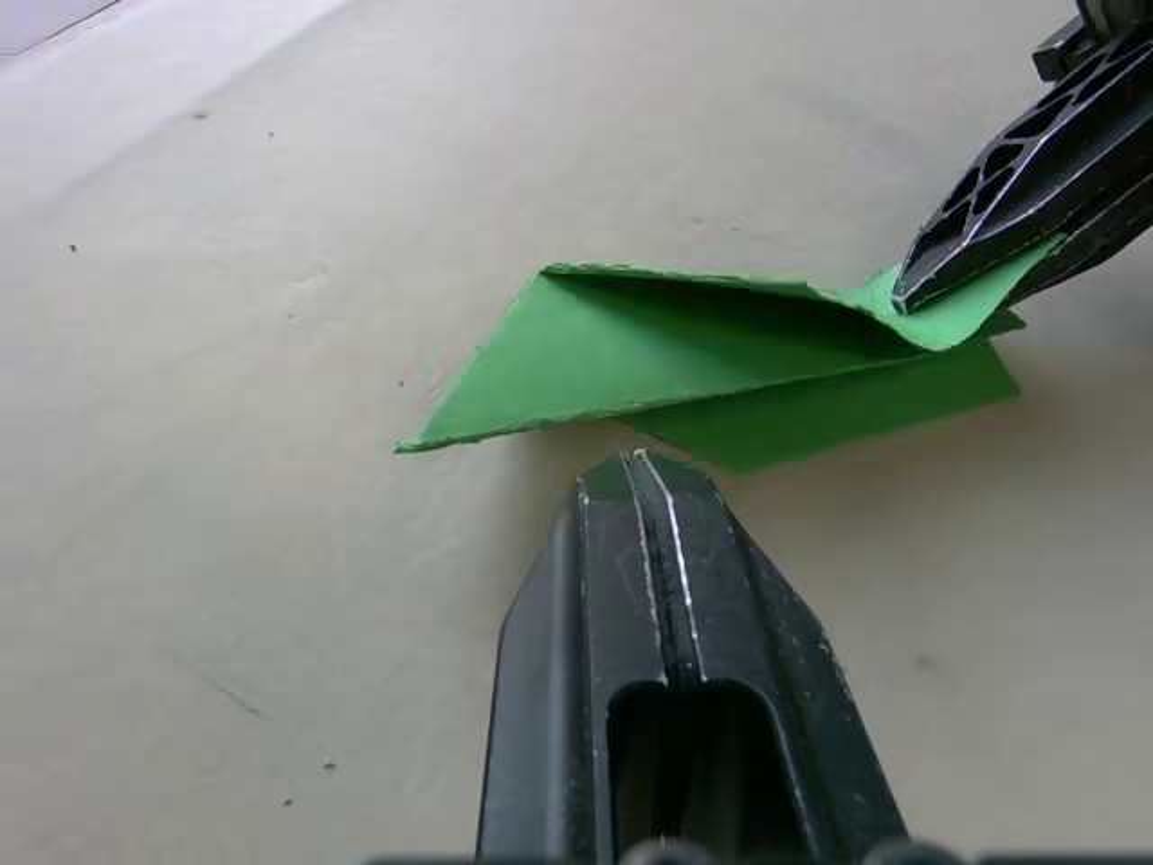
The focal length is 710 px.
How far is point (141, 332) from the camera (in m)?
0.149
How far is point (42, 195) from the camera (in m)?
0.168
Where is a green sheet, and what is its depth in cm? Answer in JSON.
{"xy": [602, 341], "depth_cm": 12.6}
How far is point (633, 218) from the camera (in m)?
0.180
